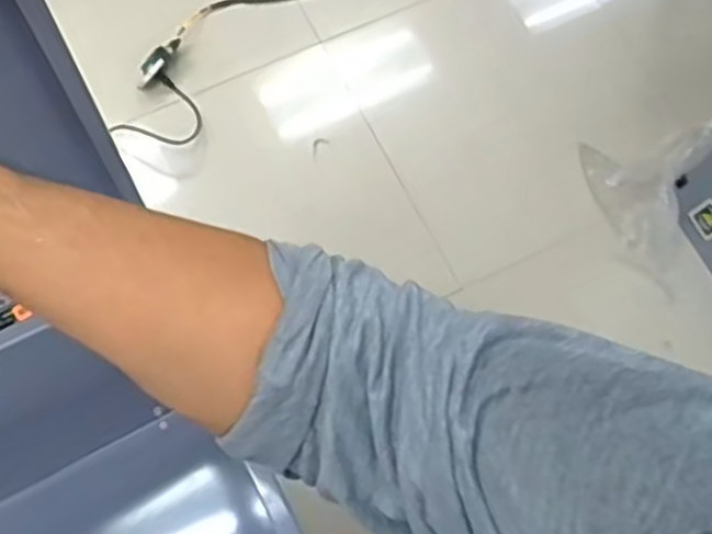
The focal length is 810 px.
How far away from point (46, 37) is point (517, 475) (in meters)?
0.330

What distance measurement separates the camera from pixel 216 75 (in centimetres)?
159.7

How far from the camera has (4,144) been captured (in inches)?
21.65

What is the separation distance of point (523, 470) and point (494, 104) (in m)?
1.395

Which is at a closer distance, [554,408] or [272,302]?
[554,408]

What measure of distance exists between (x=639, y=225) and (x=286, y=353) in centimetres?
135.2

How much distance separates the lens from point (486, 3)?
71.44 inches

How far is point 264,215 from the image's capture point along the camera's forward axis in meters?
1.634

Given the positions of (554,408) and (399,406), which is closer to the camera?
(554,408)

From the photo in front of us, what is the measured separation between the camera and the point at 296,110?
161.2 cm

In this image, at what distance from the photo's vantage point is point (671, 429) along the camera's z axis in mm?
269

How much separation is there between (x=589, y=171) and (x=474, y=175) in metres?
0.226

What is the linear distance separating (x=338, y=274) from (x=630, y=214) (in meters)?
1.336

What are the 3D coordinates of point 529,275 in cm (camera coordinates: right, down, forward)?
(32.2, 1.2, 154.8)

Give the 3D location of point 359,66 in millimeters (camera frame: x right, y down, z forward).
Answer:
(4, -419, 1650)

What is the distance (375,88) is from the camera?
164.0cm

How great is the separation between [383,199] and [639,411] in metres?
1.341

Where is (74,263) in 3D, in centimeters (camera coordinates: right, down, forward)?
(-11.2, -0.2, 31.5)

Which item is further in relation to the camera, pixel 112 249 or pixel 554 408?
pixel 112 249

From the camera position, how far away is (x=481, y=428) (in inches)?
11.59

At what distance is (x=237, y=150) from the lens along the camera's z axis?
1621 millimetres
